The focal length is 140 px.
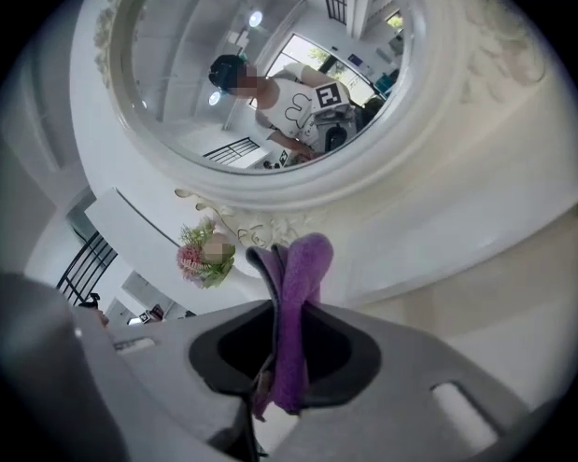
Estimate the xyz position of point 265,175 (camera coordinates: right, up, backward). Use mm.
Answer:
(-37, 88, -215)

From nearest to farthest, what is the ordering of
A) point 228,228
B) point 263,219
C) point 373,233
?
point 373,233
point 263,219
point 228,228

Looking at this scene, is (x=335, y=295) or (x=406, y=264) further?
(x=335, y=295)

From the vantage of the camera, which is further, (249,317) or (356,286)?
(356,286)

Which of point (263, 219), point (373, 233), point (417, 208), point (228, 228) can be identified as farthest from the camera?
point (228, 228)

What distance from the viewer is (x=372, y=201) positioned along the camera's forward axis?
0.589 feet

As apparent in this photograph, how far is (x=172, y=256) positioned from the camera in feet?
2.109

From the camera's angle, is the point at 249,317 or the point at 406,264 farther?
the point at 406,264

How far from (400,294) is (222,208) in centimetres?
35.4

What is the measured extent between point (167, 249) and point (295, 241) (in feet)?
2.848

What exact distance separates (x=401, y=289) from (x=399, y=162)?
0.440 ft

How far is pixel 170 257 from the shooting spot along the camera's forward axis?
0.635 m

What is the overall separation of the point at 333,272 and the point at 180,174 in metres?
0.333

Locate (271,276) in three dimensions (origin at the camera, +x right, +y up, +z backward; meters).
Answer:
(-0.013, -0.034, -0.101)

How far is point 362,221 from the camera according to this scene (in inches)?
8.17

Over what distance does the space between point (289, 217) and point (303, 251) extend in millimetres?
147

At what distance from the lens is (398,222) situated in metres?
0.153

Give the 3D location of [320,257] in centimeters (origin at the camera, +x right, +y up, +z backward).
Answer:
(2.5, -2.1, -10.9)

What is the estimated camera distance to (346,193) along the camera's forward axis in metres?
0.173

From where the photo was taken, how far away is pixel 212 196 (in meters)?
0.248

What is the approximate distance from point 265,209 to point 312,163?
10.8 cm

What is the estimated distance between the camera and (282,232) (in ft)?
0.921

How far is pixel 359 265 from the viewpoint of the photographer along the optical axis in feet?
0.554
